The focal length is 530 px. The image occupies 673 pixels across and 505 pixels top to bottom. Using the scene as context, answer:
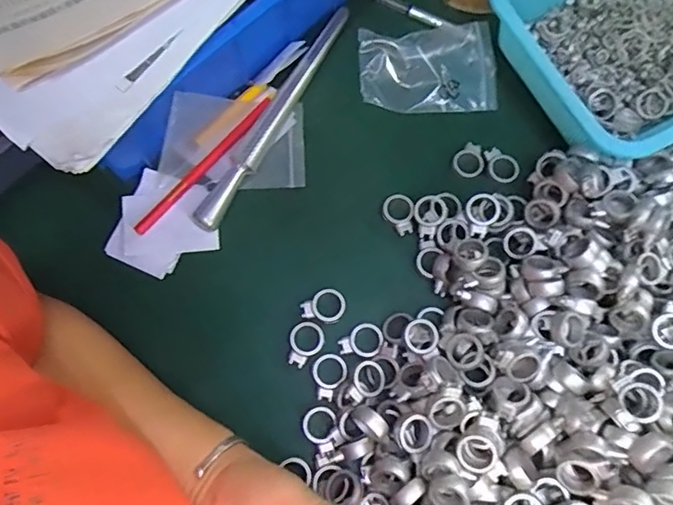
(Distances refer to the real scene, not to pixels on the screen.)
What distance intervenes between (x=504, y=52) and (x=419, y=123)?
0.10 metres

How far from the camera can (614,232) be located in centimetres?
42.7

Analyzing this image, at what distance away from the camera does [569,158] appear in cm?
42.3

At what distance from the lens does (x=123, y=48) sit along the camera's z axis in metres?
0.39

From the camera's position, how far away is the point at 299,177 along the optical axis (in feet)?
1.53

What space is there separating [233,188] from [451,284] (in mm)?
196

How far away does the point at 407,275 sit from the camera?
1.412 feet

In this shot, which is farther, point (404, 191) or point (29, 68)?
point (404, 191)

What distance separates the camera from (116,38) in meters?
0.39

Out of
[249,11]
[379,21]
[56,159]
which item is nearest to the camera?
[56,159]

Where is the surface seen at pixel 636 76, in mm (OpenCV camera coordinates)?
(267, -156, 475)

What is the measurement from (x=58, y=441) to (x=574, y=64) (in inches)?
19.21

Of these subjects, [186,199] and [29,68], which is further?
[186,199]

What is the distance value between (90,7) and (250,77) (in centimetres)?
13.9

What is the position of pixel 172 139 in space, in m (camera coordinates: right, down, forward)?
(-0.138, -0.095, 0.450)

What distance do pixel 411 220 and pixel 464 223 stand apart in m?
0.04

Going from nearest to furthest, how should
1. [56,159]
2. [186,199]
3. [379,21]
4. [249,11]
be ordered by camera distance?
1. [56,159]
2. [249,11]
3. [186,199]
4. [379,21]

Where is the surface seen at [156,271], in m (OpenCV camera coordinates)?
(-0.146, 0.015, 0.435)

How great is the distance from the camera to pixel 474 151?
0.47 meters

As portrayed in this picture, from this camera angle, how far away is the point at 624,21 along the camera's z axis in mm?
484

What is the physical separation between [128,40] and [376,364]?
0.986 feet

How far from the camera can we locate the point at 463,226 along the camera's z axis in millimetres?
428

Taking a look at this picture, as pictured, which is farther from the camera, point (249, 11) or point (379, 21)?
point (379, 21)
